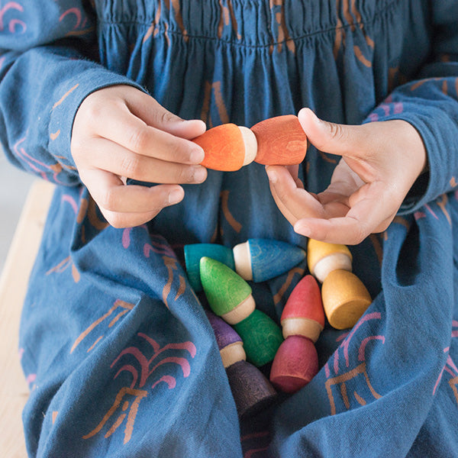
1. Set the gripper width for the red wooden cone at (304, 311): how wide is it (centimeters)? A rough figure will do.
3 cm
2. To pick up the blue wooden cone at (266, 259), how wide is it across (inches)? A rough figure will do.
1 in
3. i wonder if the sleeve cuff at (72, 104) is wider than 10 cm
no
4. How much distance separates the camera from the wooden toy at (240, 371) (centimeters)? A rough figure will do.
42 cm
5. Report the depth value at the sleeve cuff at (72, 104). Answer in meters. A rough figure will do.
0.41 m
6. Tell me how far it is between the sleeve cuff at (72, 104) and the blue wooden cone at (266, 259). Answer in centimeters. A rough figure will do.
16 cm
